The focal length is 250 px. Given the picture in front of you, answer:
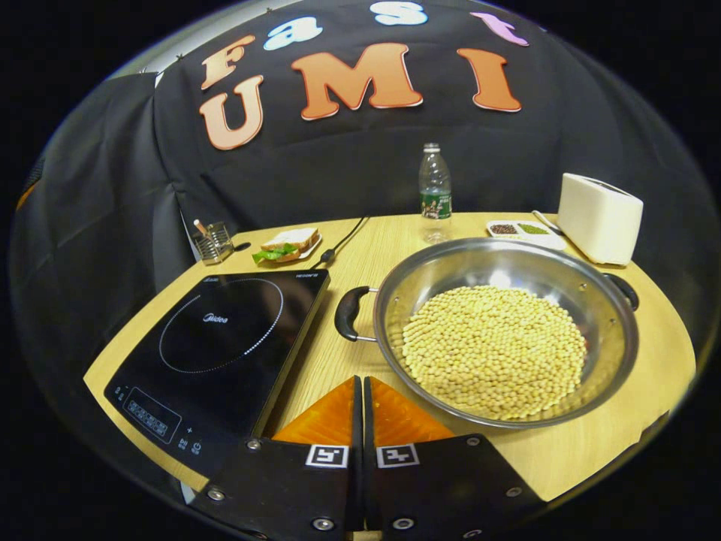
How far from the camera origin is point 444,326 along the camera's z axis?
23.9 cm

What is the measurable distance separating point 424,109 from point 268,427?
2.602 feet

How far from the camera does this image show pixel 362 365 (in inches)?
9.34

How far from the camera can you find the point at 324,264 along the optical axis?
0.461 m

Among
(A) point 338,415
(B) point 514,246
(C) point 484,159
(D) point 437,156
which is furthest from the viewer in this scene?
(C) point 484,159

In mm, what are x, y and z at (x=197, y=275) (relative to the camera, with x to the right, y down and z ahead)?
(-401, 11, 497)

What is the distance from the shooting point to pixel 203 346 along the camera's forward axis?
21.9cm

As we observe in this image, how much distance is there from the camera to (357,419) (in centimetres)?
9.4

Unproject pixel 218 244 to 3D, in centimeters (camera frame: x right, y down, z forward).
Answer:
(-35.7, -7.6, 53.2)

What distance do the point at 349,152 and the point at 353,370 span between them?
0.629 meters

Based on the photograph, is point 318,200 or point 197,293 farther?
point 318,200

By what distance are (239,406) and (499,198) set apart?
78.1 cm

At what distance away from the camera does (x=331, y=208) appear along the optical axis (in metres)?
0.723

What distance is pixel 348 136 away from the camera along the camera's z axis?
583mm

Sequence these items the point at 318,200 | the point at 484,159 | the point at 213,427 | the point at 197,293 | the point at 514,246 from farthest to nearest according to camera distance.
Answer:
the point at 318,200
the point at 484,159
the point at 197,293
the point at 514,246
the point at 213,427

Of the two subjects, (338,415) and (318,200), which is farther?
(318,200)

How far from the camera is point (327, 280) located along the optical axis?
0.320m

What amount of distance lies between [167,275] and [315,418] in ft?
3.563

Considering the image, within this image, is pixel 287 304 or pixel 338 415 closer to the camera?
pixel 338 415

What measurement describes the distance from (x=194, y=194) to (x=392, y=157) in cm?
72.4

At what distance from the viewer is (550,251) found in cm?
24.1

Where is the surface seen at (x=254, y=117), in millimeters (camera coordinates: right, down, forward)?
(-332, -553, 560)

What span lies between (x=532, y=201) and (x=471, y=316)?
60.8 cm
